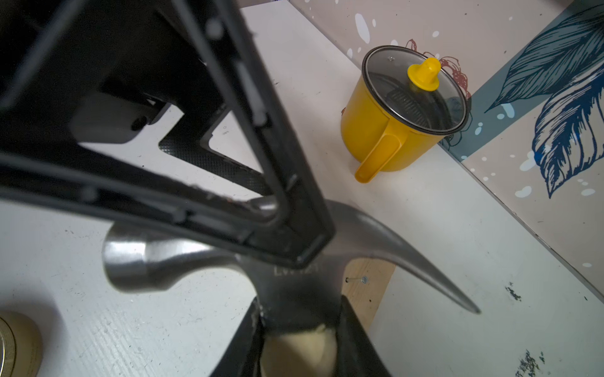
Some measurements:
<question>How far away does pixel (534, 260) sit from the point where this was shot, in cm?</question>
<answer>It's 38.6 centimetres away.</answer>
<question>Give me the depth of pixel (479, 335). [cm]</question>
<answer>Pixel (479, 335) sits about 30.7 centimetres away.</answer>
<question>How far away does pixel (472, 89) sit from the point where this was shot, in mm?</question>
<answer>Roughly 412 millimetres from the viewpoint.</answer>
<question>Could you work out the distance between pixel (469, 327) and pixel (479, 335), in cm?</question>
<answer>It comes to 1.6 centimetres.</answer>
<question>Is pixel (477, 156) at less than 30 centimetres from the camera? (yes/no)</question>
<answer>No</answer>
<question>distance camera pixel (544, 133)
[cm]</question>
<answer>Roughly 37.0 centimetres from the viewpoint.</answer>
